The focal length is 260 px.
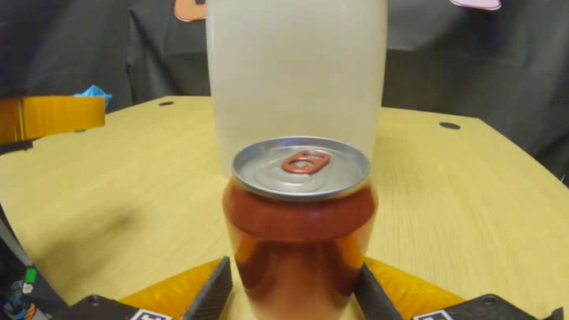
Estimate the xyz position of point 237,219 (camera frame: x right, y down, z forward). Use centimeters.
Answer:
(-1.7, 2.5, 9.1)

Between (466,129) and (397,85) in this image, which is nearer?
(466,129)

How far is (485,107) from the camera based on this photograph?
0.563 metres

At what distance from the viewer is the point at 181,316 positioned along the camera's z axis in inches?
3.20

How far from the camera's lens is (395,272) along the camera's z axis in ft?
0.383

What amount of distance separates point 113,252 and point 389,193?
0.296 m

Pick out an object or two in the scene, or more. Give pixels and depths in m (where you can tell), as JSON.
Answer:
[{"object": "orange-red pop can", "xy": [299, 238], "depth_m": 0.083}, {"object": "paper", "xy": [92, 93]}, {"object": "bin", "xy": [297, 48], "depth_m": 0.225}]

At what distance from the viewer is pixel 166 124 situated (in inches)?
22.10

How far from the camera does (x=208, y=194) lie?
27.8 centimetres

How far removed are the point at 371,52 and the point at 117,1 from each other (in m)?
1.323

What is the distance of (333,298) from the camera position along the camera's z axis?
0.106m

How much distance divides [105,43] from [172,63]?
41.2 cm

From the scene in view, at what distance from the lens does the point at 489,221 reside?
193 millimetres

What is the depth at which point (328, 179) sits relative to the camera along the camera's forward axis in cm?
9.2

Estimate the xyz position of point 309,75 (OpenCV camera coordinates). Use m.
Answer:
(0.025, -0.094, 0.237)

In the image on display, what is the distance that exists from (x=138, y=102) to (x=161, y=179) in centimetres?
104.6

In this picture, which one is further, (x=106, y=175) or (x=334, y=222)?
(x=106, y=175)
